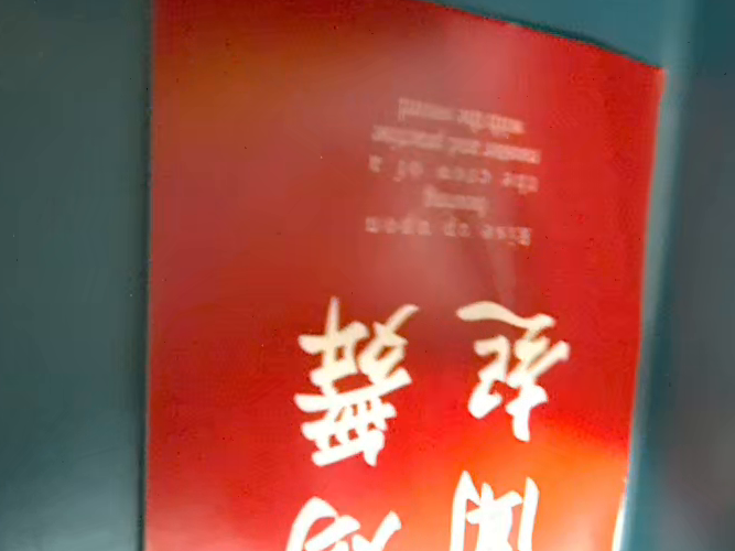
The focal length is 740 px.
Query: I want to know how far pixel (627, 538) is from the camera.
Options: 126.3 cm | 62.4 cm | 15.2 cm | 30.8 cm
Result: 15.2 cm
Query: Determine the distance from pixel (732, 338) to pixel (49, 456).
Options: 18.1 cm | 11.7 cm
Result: 11.7 cm
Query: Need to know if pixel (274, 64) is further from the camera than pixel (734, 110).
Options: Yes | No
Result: No
